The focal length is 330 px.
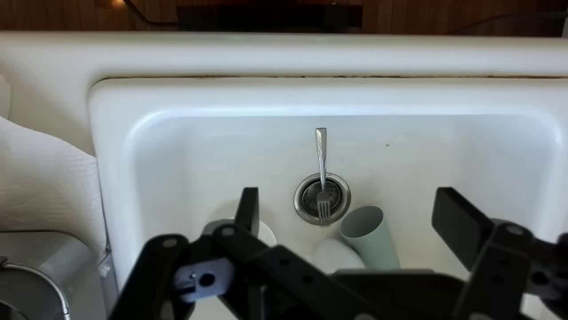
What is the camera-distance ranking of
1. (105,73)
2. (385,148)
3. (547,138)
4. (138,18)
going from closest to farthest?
(105,73)
(547,138)
(385,148)
(138,18)

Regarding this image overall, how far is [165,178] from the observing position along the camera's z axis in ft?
1.615

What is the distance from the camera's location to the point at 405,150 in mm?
649

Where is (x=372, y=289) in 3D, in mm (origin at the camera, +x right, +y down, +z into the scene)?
(25, 35, 90)

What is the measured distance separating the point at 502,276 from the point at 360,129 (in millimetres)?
552

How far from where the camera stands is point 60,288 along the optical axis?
1.061 feet

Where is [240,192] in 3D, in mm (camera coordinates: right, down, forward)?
(-85, 59, 632)

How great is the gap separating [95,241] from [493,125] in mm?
629

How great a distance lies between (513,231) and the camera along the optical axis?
115mm

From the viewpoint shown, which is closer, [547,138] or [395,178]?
[547,138]

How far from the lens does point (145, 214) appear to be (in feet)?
1.396

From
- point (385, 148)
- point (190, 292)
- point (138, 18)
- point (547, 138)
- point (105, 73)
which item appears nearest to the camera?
point (190, 292)

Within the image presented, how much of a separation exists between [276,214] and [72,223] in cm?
35.9

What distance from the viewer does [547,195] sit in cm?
48.0

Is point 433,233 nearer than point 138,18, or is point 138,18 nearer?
point 433,233

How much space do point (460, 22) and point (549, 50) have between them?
103.4 cm

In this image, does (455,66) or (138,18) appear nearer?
(455,66)

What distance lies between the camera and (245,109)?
1.261 ft

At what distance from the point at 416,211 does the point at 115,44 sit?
0.624 m

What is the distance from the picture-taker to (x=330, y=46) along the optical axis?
1.258ft

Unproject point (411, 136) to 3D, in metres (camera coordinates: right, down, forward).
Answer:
(0.248, -0.050, 0.639)

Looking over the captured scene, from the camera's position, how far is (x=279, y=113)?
0.392m

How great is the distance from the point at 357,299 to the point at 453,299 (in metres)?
0.031
